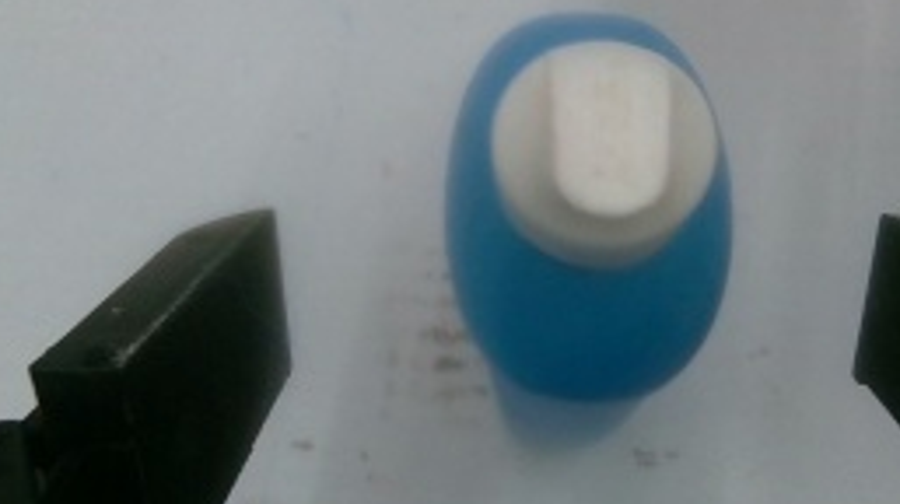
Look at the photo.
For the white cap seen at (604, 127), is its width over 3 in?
No

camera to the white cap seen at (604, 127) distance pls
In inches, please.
4.0 in

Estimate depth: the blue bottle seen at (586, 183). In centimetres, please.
9.9 cm

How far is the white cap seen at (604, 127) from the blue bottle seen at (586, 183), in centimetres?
0.8 cm

